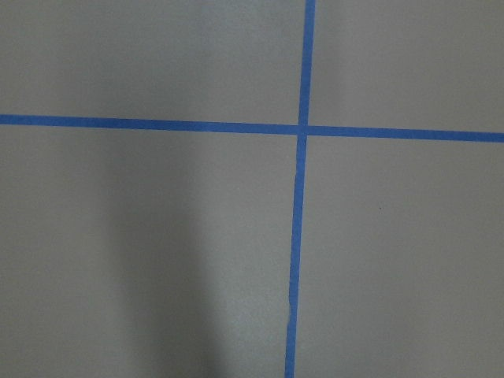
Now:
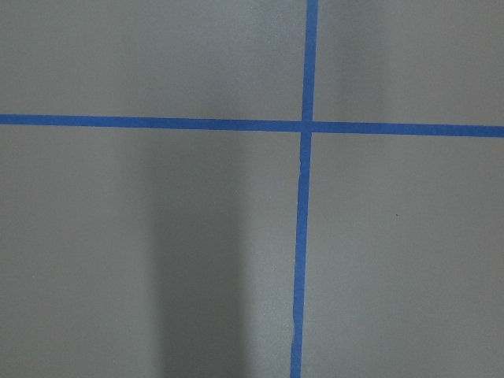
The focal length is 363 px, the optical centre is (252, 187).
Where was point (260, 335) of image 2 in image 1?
[259, 317]
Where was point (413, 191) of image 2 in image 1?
[396, 189]
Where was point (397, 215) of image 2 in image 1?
[382, 209]
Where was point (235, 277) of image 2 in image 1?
[236, 266]
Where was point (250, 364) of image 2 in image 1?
[249, 343]
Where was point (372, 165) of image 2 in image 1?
[360, 165]
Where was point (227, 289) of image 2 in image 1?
[229, 276]
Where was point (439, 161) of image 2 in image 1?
[419, 162]
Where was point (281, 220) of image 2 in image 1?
[279, 214]
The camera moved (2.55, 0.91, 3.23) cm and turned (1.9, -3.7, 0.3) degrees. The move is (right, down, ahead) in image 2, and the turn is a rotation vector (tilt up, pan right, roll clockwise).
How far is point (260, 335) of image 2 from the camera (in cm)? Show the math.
Match in image 1: (259, 317)
Lens distortion: small
Corrected for the turn = (259, 317) rotated by (-1.9, 3.7, -0.3) degrees = (283, 331)
Parallax in x = 283 - 260 = 23 px
Pixels from centre = 283 - 252 = 31 px
Depth = (focal length × move right - pixels from centre × move ahead) / parallax = (363 × 2.55 - 31 × 3.23) / 23 = (925.65 - 100.13) / 23 = 825.52 / 23 = 35.9 cm
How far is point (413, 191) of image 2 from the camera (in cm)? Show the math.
Match in image 1: (396, 189)
Lens distortion: small
Corrected for the turn = (396, 189) rotated by (-1.9, 3.7, -0.3) degrees = (424, 200)
Parallax in x = 424 - 413 = 11 px
Pixels from centre = 424 - 252 = 172 px
Depth = (focal length × move right - pixels from centre × move ahead) / parallax = (363 × 2.55 - 172 × 3.23) / 11 = (925.65 - 555.56) / 11 = 370.09 / 11 = 33.6 cm
